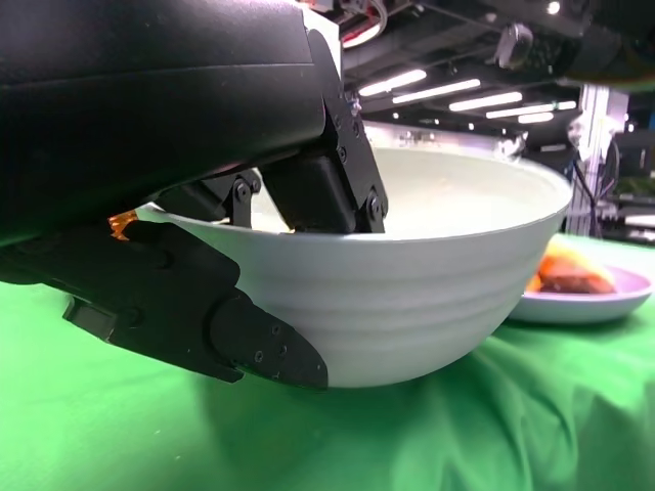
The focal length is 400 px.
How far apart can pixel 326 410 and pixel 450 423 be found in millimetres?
52

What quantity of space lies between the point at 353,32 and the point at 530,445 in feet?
17.556

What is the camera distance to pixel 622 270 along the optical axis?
1.131 ft

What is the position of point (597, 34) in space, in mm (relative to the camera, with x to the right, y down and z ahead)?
(179, -145, 270)

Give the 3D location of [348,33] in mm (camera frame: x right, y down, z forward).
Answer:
(171, -2593, 4846)

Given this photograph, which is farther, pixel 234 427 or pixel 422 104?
pixel 422 104

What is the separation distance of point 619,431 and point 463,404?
0.245ft

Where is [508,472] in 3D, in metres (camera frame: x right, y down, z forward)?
(0.064, 0.083, 0.146)

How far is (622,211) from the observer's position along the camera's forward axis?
8.045 ft

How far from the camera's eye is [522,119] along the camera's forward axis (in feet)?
17.347

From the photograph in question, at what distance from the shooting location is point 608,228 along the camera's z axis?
2.481 m

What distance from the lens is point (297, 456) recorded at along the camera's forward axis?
0.481 ft

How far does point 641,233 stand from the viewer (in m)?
2.461

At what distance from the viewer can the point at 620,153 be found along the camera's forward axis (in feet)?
8.441

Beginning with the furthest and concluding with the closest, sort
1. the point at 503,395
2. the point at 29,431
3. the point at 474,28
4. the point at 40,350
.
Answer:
the point at 474,28, the point at 40,350, the point at 503,395, the point at 29,431

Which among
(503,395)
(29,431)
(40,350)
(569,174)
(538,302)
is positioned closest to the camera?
(29,431)

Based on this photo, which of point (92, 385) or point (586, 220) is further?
point (586, 220)

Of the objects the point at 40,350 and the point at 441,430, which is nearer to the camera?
the point at 441,430

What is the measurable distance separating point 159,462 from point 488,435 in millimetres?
126

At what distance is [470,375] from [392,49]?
528.4 cm

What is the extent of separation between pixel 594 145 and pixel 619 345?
8.068ft

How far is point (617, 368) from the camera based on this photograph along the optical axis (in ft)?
0.710

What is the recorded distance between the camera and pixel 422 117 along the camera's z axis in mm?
5482
